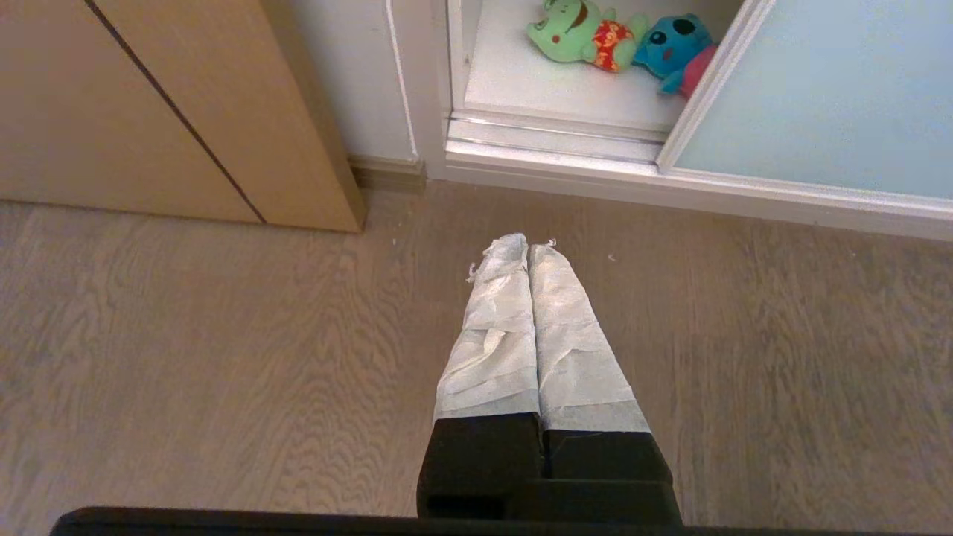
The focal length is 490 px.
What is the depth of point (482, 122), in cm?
84.5
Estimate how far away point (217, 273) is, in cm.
80.2
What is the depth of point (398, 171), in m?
0.823
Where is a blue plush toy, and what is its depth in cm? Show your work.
Pixel: (670, 45)
Edge pixels: (647, 32), (690, 62)
Apparent size = √((690 − 647)² + (62 − 32)²) = 52 px
True size ≈ 9.2 cm
Depth = focal length × true size / apparent size = 490 × 9.2 / 52 = 86.7 cm
